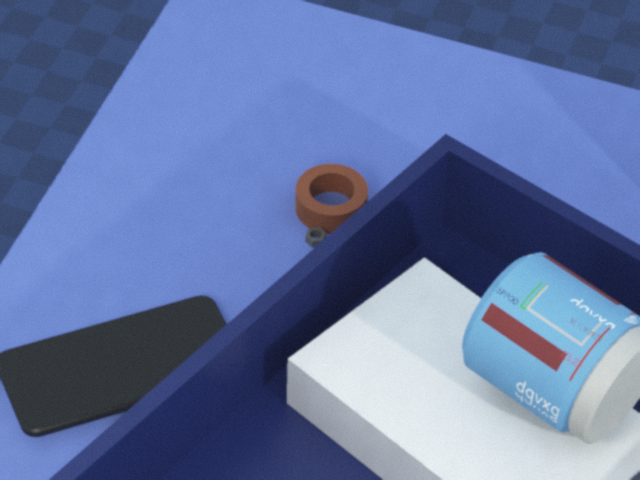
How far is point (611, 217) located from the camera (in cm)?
172.5

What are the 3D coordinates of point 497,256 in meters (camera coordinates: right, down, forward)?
(0.123, 0.011, 1.692)

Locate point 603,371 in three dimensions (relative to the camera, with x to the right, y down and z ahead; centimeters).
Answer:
(17.0, 7.9, 146.3)

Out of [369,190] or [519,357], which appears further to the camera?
[369,190]

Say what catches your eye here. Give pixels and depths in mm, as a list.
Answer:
- phone (103, 364): 1609 mm
- jar (556, 347): 1472 mm

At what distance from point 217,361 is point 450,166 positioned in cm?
24.0

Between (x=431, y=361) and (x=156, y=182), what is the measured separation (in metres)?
0.281

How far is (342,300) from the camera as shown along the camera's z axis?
1.641 metres

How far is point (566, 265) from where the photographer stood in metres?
1.647

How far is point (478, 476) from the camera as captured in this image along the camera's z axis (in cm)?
150.1

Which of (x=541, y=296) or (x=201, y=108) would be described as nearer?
(x=541, y=296)

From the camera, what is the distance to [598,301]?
149.0 cm

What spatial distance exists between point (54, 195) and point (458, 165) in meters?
0.289

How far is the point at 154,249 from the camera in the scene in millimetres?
1692

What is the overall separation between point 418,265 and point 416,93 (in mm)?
224

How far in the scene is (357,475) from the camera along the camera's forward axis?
1.558 meters

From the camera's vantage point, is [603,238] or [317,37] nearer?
[603,238]

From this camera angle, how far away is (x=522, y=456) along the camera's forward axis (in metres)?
1.513
